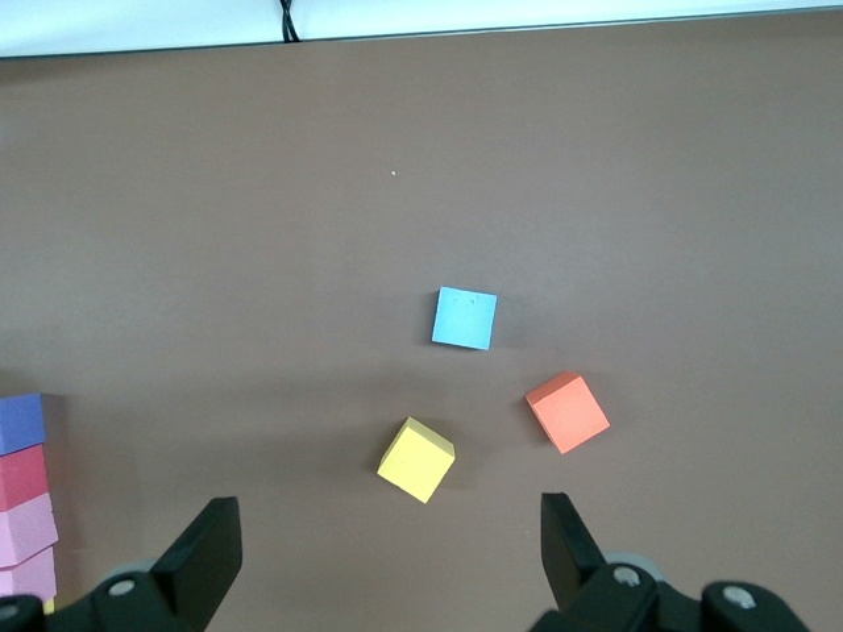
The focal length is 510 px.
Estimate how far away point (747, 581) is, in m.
0.595
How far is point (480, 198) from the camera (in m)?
0.599
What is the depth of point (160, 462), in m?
0.609
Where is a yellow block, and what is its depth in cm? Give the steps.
Position in the image: (416, 461)
Edge pixels: (400, 487), (434, 433)
Span in pixels = sqrt((434 - 400)**2 + (487 - 433)**2) = 64 px
Physical span ~ 6.7 cm
Distance from the camera = focal length * physical span / span in pixels = 510 * 6.7 / 64 = 53.4 cm
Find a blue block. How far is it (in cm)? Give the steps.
Position in the image: (464, 323)
Edge pixels: (436, 313), (491, 323)
Span in pixels = sqrt((491 - 436)**2 + (323 - 313)**2) = 56 px
Physical span ~ 6.0 cm
Distance from the camera = focal length * physical span / span in pixels = 510 * 6.0 / 56 = 54.6 cm
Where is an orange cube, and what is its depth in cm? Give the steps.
Position in the image: (569, 414)
Edge pixels: (543, 425), (591, 396)
Span in pixels = sqrt((591 - 543)**2 + (425 - 396)**2) = 56 px
Physical span ~ 6.0 cm
Distance from the camera = focal length * physical span / span in pixels = 510 * 6.0 / 56 = 54.6 cm
